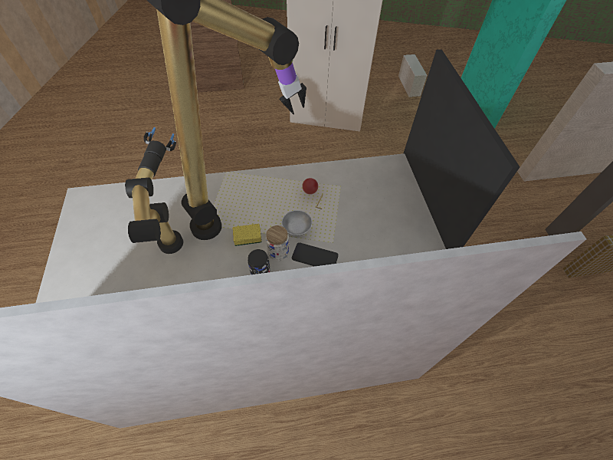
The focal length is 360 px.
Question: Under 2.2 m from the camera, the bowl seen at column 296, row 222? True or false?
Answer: True

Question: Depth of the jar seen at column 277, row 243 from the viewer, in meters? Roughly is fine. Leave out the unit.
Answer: 1.2

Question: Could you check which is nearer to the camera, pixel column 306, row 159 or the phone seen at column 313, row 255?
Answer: phone seen at column 313, row 255

